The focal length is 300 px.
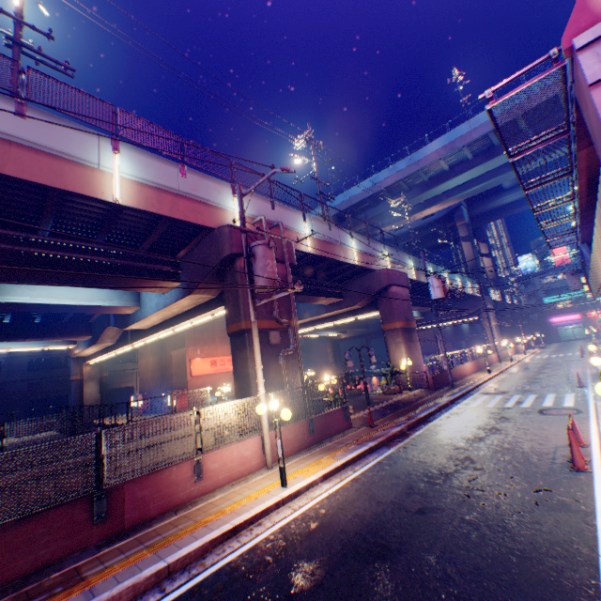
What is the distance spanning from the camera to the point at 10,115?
28.7 feet

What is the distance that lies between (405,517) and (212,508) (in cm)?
442

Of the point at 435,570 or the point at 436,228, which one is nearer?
the point at 435,570

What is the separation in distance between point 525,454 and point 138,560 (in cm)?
959

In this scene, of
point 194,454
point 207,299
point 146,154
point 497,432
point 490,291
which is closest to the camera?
point 194,454

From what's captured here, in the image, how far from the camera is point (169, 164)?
40.1ft

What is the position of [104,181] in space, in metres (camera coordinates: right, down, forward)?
(-6.68, -4.05, 10.25)

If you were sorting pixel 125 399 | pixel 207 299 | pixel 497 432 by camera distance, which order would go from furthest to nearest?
1. pixel 125 399
2. pixel 207 299
3. pixel 497 432

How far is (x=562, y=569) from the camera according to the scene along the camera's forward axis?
4211 millimetres

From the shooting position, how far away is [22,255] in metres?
10.9

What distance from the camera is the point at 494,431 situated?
420 inches

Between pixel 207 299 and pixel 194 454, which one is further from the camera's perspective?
pixel 207 299

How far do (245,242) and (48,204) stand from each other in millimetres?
6436

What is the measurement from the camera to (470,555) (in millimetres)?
4738

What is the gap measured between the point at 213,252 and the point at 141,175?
3.85m

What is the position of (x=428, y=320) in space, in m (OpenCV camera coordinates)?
(22.03, 3.47, 51.66)

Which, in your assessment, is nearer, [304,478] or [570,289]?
[304,478]

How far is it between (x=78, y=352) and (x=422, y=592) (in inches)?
1350

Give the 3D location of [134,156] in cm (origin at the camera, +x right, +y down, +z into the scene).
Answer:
(-619, -538, 1122)

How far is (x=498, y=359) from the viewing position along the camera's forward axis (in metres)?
33.1

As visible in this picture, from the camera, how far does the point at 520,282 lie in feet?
233

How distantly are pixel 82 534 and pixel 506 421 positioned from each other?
13694 mm

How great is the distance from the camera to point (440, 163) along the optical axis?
3700cm
